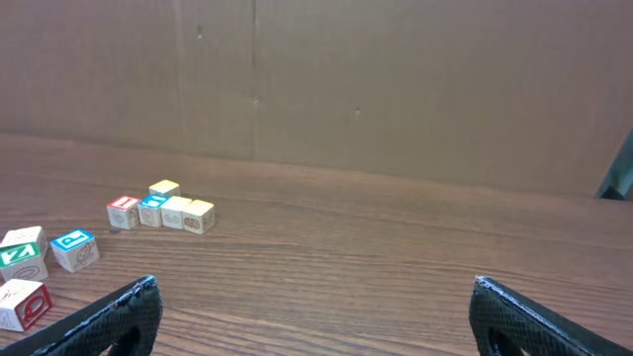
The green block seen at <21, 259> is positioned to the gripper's left.
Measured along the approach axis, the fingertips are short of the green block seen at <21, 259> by 17 cm.
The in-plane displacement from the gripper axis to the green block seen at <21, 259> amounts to 29 cm to the left and 13 cm down.
